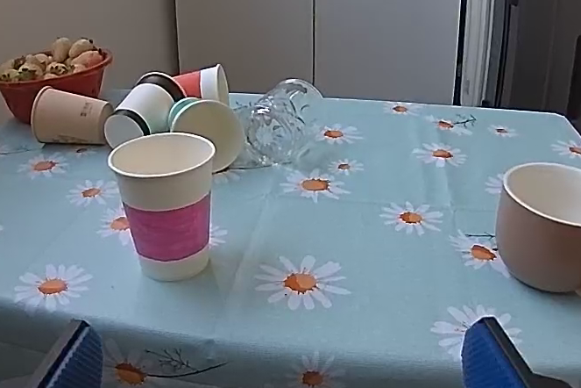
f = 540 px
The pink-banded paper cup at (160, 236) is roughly 6.0 cm across.
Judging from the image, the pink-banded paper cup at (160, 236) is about 10.8 cm long.
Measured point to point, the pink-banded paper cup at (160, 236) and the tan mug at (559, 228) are 27.1 cm apart.
